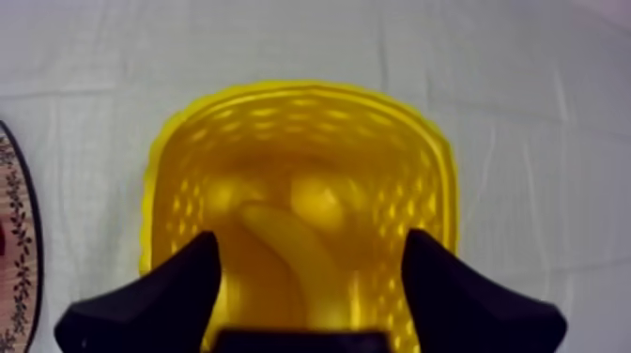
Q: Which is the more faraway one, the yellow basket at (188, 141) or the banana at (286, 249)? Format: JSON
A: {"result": "banana"}
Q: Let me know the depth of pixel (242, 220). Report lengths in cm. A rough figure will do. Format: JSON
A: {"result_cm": 28}
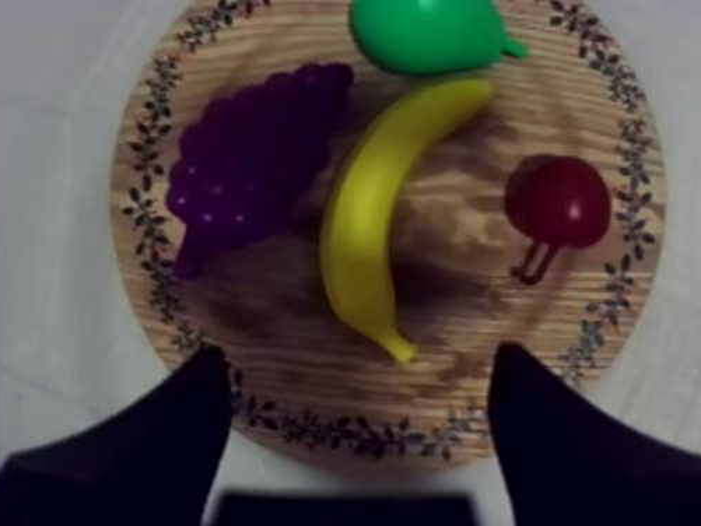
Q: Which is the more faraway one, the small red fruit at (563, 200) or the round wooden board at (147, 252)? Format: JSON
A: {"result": "round wooden board"}
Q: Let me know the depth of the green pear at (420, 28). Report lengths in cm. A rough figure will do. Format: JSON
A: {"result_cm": 23}
